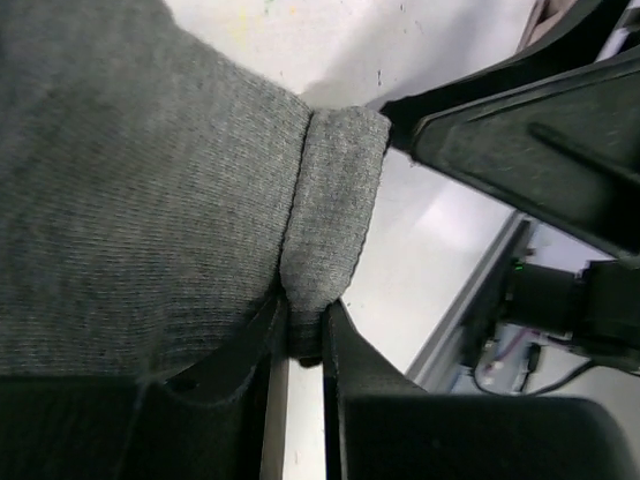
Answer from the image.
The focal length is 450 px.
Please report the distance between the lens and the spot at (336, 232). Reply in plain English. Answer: Its depth is about 14.3 cm.
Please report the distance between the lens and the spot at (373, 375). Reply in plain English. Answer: Its depth is about 8.1 cm.
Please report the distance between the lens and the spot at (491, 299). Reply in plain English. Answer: Its depth is about 40.4 cm.
